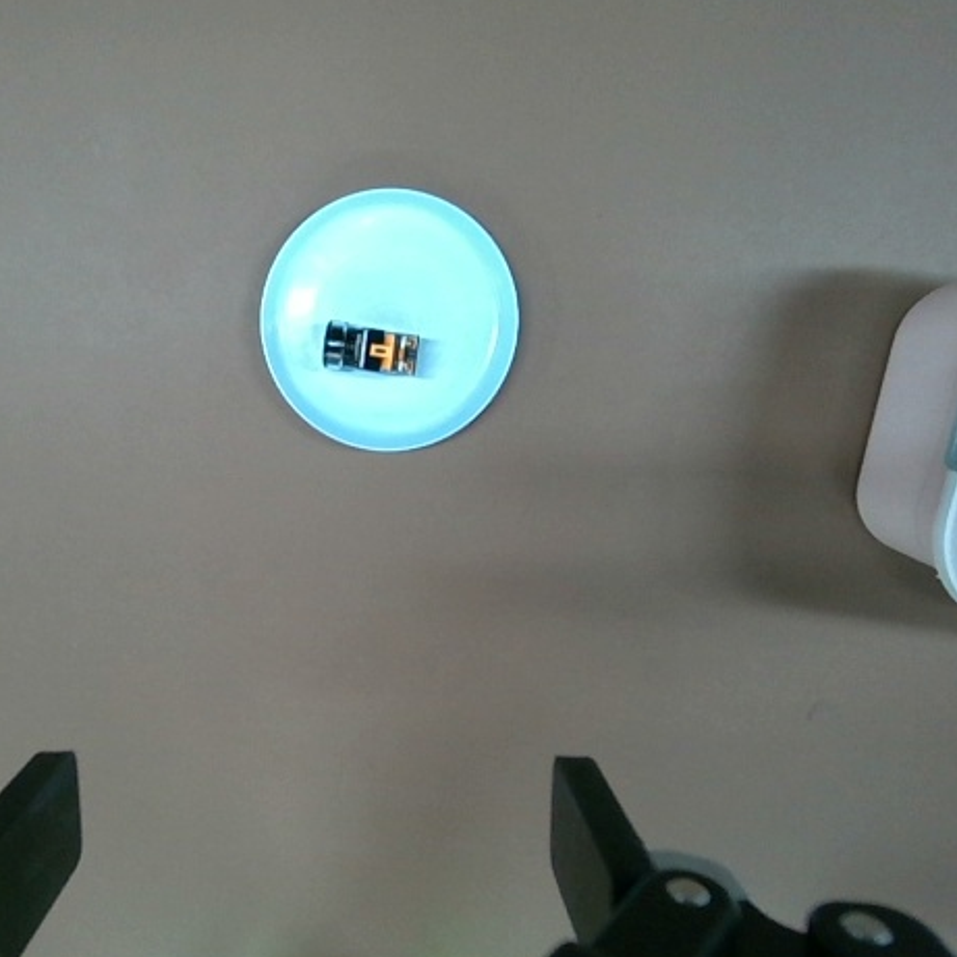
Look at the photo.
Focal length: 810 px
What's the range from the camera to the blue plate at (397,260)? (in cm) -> ~58 cm
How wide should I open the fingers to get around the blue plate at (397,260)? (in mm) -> ~184 mm
